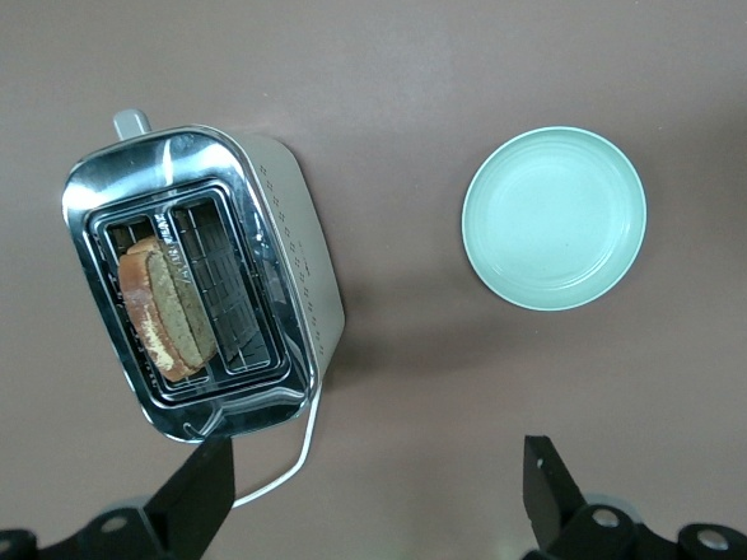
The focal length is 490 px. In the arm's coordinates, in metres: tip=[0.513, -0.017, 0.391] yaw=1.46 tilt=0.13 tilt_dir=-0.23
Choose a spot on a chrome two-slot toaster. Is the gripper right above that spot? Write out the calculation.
Chrome two-slot toaster: pixel (222, 197)
Where the gripper would land: (407, 237)
Gap right in the picture ≈ -0.132 m
Gap up in the picture ≈ 0.065 m
Picture right, in the arm's axes = (cos(yaw), sin(yaw)) = (cos(1.46), sin(1.46)) = (0.111, 0.994)
Picture up, in the arm's axes = (-sin(yaw), cos(yaw)) = (-0.994, 0.111)
Move = gap right × picture right + gap up × picture up = -0.132 × (0.111, 0.994) + 0.065 × (-0.994, 0.111) = (-0.079, -0.124) m
Target = tip + move = (0.513, -0.017) + (-0.079, -0.124) = (0.434, -0.141) m
Length of the move = √((-0.079)² + (-0.124)²) = 0.147 m
Lined up (within 0.02 m)? 0.147 ≥ 0.02, so no
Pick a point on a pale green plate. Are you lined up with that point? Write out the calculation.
Pale green plate: pixel (555, 209)
Where the gripper would land: (407, 237)
Gap right in the picture ≈ 0.165 m
Gap up in the picture ≈ 0.028 m
Picture right, in the arm's axes = (cos(yaw), sin(yaw)) = (cos(1.46), sin(1.46)) = (0.111, 0.994)
Picture up, in the arm's axes = (-sin(yaw), cos(yaw)) = (-0.994, 0.111)
Move = gap right × picture right + gap up × picture up = 0.165 × (0.111, 0.994) + 0.028 × (-0.994, 0.111) = (-0.010, 0.167) m
Target = tip + move = (0.513, -0.017) + (-0.010, 0.167) = (0.503, 0.150) m
Length of the move = √((-0.010)² + 0.167²) = 0.167 m
Lined up (within 0.02 m)? 0.167 ≥ 0.02, so no
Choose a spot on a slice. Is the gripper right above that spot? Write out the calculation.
Slice: pixel (166, 311)
Where the gripper would land: (407, 237)
Gap right in the picture ≈ -0.167 m
Gap up in the picture ≈ -0.012 m
Picture right, in the arm's axes = (cos(yaw), sin(yaw)) = (cos(1.46), sin(1.46)) = (0.111, 0.994)
Picture up, in the arm's axes = (-sin(yaw), cos(yaw)) = (-0.994, 0.111)
Move = gap right × picture right + gap up × picture up = -0.167 × (0.111, 0.994) + (-0.012) × (-0.994, 0.111) = (-0.007, -0.167) m
Target = tip + move = (0.513, -0.017) + (-0.007, -0.167) = (0.506, -0.184) m
Length of the move = √((-0.007)² + (-0.167)²) = 0.167 m
Lined up (within 0.02 m)? 0.167 ≥ 0.02, so no
